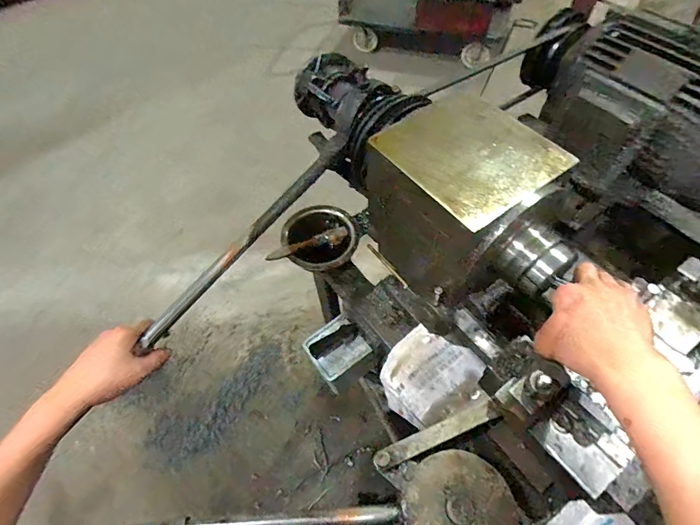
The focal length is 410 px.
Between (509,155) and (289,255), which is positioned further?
(289,255)

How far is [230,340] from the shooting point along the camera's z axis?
59.38 inches

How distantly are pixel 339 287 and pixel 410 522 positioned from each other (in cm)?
43.2

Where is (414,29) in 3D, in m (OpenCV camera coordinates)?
(0.362, -1.320, 2.314)

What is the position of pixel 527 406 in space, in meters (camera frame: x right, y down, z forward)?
(0.155, 0.126, 0.360)

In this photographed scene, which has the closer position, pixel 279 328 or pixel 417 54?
pixel 279 328

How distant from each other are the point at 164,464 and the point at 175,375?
10.98 inches

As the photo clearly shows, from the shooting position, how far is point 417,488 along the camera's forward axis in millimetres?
392

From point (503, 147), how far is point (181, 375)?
131.5 centimetres

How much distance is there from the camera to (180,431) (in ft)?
4.27

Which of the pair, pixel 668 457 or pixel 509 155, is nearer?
pixel 668 457

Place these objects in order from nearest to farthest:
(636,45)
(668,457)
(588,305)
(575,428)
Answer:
(668,457) < (588,305) < (575,428) < (636,45)

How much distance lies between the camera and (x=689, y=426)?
261 millimetres

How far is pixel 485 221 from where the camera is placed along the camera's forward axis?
0.40 m

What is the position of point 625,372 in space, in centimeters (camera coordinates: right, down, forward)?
(19.5, 7.9, 29.3)

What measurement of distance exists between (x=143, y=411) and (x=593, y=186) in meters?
1.38

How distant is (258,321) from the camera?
5.032ft

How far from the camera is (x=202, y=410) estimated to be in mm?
1338

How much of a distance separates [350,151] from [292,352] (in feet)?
3.20

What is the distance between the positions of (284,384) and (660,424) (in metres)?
1.20

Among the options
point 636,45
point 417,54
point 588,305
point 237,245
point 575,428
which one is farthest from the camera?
point 417,54

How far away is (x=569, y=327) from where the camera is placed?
342 mm

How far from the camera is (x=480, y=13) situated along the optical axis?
2.12 meters
